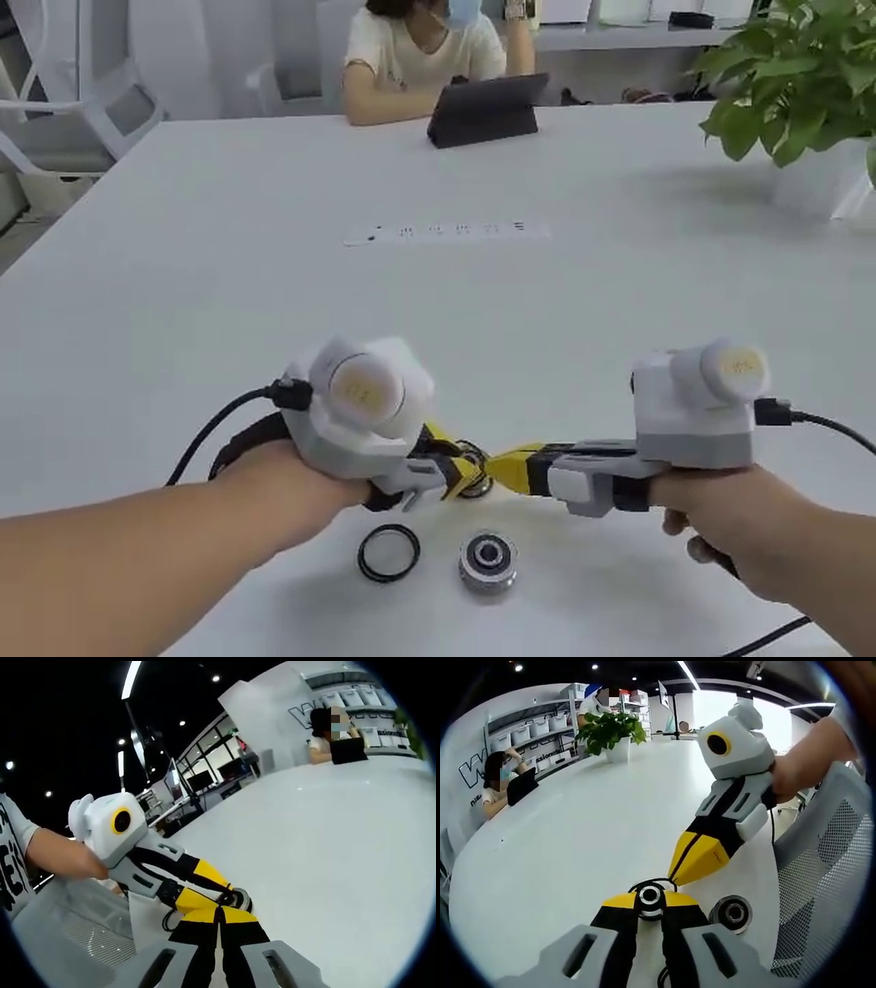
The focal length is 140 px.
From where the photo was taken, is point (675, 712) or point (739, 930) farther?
point (675, 712)

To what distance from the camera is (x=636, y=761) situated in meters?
0.635

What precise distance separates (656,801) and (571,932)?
0.278 meters

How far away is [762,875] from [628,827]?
0.713 ft

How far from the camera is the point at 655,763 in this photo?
566 millimetres

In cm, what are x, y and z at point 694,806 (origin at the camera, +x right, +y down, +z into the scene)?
(7.4, -3.9, 27.2)

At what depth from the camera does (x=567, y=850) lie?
8.02 inches

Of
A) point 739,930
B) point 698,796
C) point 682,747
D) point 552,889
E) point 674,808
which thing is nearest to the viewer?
point 739,930

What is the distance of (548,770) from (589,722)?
1643mm

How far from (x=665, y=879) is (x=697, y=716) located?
5446 mm

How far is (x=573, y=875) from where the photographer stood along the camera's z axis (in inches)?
6.47

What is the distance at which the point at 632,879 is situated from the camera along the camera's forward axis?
0.160m

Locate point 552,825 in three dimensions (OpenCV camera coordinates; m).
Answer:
(-0.237, -0.004, 0.267)

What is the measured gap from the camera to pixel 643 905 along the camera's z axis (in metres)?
0.115

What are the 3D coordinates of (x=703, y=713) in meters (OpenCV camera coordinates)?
(1.602, -3.865, 3.593)

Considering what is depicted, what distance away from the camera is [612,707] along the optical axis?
2630 millimetres

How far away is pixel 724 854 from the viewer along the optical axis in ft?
0.339

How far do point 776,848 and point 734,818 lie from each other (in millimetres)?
157

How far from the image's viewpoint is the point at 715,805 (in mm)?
137

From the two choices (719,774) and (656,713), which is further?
(656,713)

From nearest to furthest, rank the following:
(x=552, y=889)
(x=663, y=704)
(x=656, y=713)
1. (x=552, y=889)
2. (x=663, y=704)
3. (x=656, y=713)

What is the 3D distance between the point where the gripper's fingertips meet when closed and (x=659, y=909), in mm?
14

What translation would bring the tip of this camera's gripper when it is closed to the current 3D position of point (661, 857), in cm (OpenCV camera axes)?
(0.3, -2.0, 6.8)

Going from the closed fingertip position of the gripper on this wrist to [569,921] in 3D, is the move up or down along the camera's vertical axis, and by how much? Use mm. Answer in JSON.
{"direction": "down", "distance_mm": 47}

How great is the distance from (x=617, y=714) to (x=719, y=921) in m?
0.834

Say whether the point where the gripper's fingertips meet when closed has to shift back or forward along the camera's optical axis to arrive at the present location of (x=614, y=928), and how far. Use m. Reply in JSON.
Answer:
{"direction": "back", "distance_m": 0.056}

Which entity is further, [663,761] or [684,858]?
[663,761]
